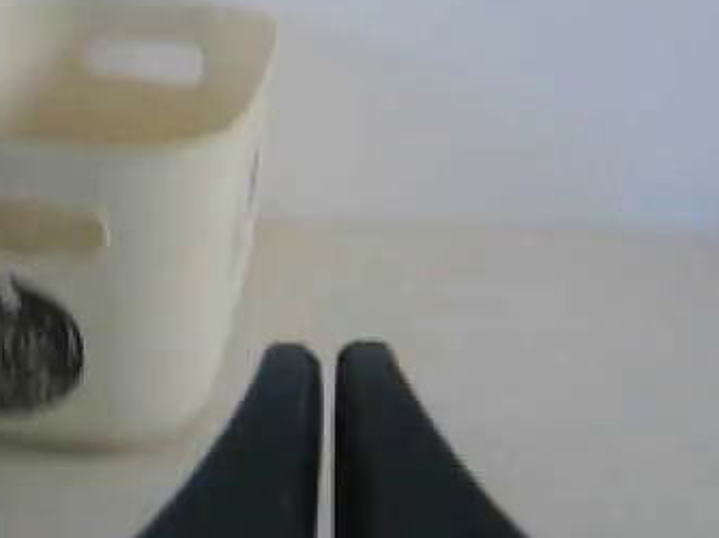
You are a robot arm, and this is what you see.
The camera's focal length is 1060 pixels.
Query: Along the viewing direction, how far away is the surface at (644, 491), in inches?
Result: About 19.5 in
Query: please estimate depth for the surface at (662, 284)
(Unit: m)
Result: About 0.680 m
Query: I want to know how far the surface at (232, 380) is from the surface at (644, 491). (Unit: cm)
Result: About 20.3 cm
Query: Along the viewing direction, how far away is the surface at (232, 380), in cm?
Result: About 54.7 cm
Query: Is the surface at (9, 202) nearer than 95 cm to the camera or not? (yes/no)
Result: Yes
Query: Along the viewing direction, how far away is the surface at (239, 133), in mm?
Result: About 453 mm
